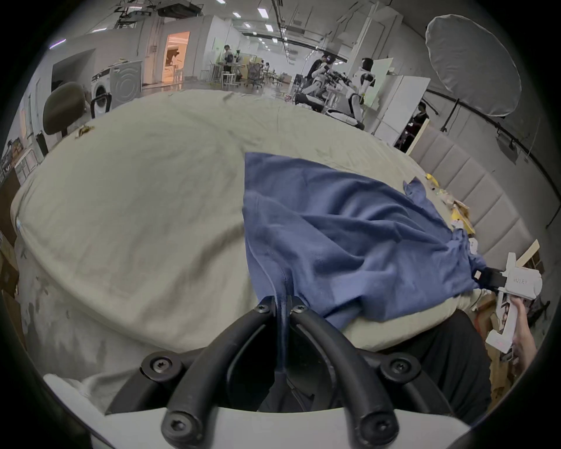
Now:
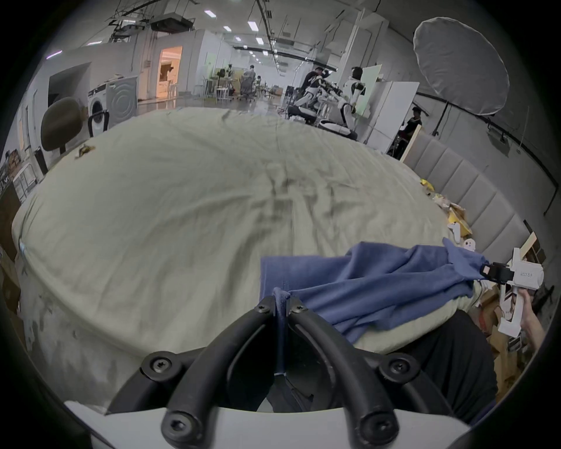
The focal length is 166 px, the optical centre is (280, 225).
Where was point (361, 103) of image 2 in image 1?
[370, 94]
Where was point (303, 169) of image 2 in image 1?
[302, 150]
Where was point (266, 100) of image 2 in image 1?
[274, 88]
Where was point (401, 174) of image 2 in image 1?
[406, 166]
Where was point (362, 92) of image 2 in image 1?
[371, 83]
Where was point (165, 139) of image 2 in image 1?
[164, 117]
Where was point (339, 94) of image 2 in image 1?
[348, 84]
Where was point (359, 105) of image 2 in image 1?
[368, 96]
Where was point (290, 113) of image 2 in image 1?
[297, 101]
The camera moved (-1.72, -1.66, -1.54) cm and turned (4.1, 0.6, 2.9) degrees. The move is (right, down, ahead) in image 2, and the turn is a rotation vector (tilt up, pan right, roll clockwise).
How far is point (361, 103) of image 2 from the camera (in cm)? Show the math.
Same point in image 1: (370, 94)
Lens distortion: too large to triangulate
Depth by eye ≈ 282.1 cm
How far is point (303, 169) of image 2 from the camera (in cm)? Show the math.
Same point in image 1: (302, 150)
Lens distortion: small
With the camera's turn undone = (302, 150) rotated by (-4.1, -0.6, -2.9) degrees = (296, 163)
Parallax in x = 296 - 303 = -7 px, too small to triangulate
Depth by eye ≈ 39.4 cm
